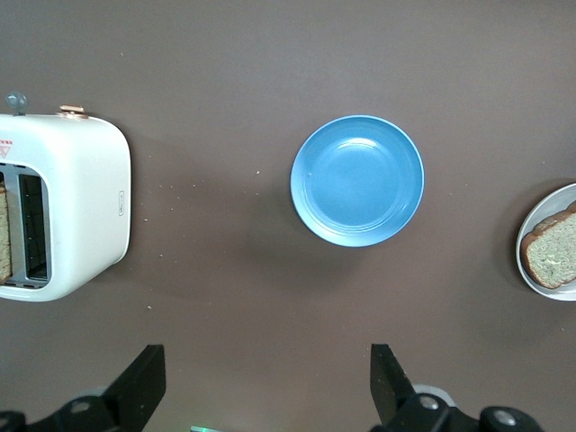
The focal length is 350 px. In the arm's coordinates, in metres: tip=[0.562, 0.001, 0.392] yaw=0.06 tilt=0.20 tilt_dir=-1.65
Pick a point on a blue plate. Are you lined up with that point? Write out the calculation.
Blue plate: at (357, 180)
Going straight down, the gripper lands at: (290, 190)
Offset right in the image ≈ 0.103 m
Offset up in the image ≈ 0.011 m
Image right, in the arm's axes = (cos(yaw), sin(yaw)) = (cos(0.06), sin(0.06)) = (0.998, 0.060)
Image up, in the arm's axes = (-sin(yaw), cos(yaw)) = (-0.060, 0.998)
Move = offset right * image right + offset up * image up = 0.103 * (0.998, 0.060) + 0.011 * (-0.060, 0.998) = (0.102, 0.017) m
New position = tip + move = (0.562, 0.001) + (0.102, 0.017) = (0.664, 0.018) m
Distance to move = sqrt(0.102^2 + 0.017^2) = 0.103 m
Lined up (within 0.02 m)? 0.103 >= 0.02, so no
